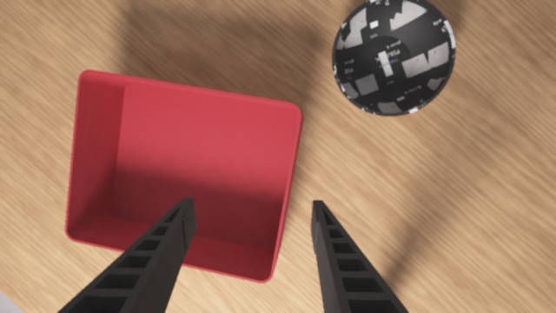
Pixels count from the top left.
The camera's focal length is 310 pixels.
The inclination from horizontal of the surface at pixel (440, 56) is 61°.
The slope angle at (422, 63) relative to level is 39°.
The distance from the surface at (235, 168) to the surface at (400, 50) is 0.34 meters.
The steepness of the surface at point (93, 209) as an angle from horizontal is 90°.
